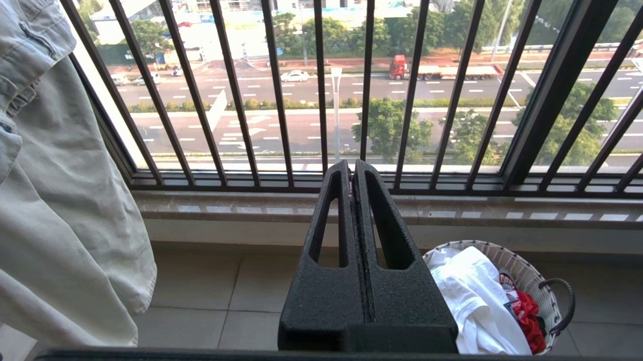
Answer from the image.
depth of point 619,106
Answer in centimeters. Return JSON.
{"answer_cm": 98.6}

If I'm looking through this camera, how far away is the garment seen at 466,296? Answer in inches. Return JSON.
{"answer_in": 33.3}

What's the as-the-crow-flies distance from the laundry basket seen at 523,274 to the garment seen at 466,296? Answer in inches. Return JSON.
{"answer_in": 10.0}

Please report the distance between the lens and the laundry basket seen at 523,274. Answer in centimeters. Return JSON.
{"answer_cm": 96.6}

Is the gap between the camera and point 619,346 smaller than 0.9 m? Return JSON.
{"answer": false}

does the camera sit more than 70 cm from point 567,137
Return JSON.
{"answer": true}

